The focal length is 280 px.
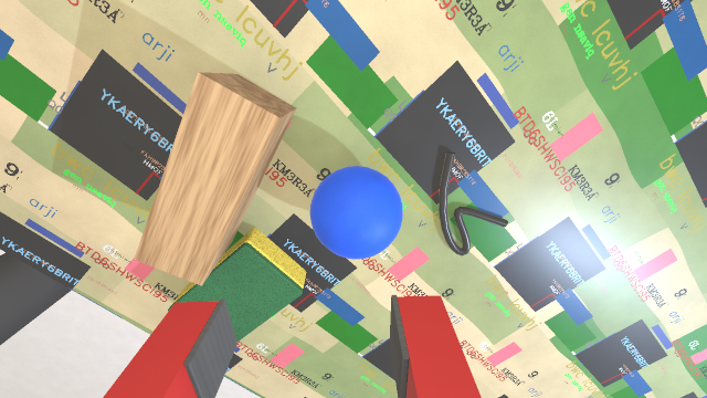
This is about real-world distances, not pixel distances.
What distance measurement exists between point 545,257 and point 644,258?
9.8 centimetres

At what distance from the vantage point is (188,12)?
0.599 ft

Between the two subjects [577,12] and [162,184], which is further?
[577,12]

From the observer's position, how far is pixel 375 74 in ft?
0.656

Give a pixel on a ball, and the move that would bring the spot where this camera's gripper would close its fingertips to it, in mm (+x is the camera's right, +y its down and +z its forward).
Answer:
(356, 212), offset (15, -29, 83)

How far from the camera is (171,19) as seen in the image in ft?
0.602

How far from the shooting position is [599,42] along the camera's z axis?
196mm

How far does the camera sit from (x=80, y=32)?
0.607 ft

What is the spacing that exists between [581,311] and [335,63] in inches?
13.48

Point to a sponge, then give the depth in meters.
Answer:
(250, 282), 0.230 meters

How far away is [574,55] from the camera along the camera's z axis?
0.653ft

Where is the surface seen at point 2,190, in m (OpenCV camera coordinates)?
(-0.280, -0.007, 0.225)

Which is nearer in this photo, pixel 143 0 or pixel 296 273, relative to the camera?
pixel 143 0

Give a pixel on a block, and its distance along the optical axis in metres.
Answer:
[212, 174], 0.165 metres

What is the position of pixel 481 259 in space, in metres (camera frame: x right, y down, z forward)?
(0.120, 0.057, 0.265)

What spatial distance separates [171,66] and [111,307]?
0.240 m

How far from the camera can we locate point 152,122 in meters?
0.208

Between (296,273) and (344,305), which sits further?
(344,305)

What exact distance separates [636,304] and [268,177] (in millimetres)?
390

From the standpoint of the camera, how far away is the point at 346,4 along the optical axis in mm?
183
